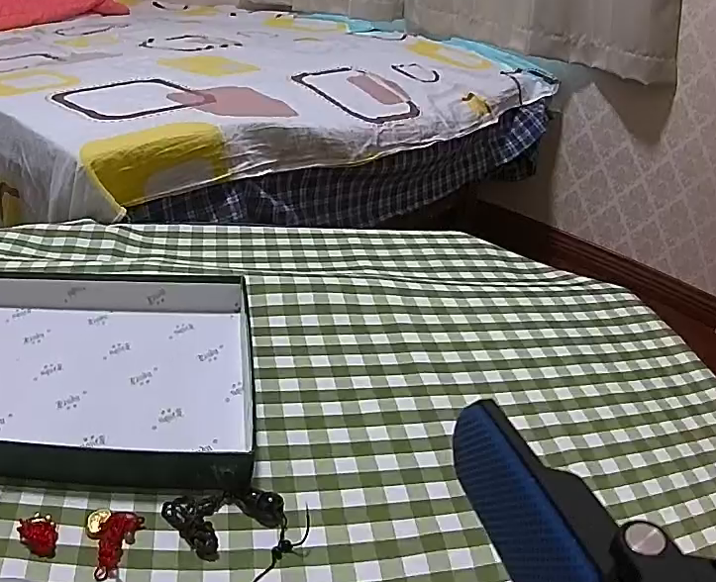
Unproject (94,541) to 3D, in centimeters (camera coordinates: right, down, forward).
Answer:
(-14.5, 15.1, 30.9)

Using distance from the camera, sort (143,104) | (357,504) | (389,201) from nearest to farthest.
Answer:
(357,504) < (143,104) < (389,201)

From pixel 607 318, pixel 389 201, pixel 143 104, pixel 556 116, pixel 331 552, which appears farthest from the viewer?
pixel 556 116

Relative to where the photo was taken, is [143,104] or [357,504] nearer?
[357,504]

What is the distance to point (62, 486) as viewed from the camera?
1.106ft

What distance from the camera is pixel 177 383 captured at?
442mm

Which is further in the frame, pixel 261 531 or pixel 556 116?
pixel 556 116

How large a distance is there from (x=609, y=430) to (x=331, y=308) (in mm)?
274

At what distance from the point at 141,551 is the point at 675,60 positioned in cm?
171.4

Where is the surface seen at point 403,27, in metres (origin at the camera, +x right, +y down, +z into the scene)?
(0.190, -0.884, 1.937)

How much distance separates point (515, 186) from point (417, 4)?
66.1 cm

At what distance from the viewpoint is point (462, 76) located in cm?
149.7

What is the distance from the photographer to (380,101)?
1.224 metres

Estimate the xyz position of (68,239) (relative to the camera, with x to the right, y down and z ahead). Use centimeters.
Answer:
(-32.3, -5.7, 62.6)

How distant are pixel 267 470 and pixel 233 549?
0.222 feet

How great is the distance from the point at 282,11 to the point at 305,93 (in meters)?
1.300

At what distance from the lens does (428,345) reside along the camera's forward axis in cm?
53.4

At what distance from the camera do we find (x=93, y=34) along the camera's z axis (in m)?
1.601

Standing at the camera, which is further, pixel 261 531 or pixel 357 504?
pixel 357 504

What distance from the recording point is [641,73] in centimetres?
144.8

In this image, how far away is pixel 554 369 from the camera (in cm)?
52.3

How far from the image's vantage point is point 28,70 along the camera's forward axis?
1.083m

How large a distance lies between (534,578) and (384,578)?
0.872 ft
